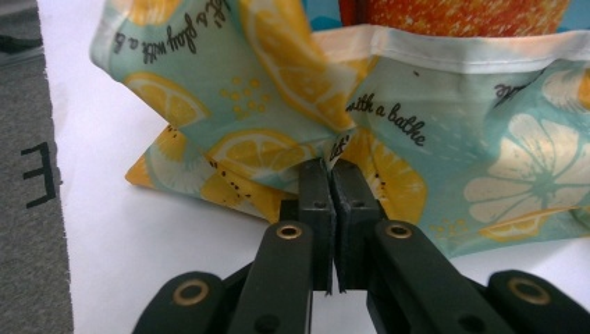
Query: How far off is the lemon cloth at (278, 84) from the point at (82, 319)? Tell me briefly.
Result: Roughly 11.8 centimetres.
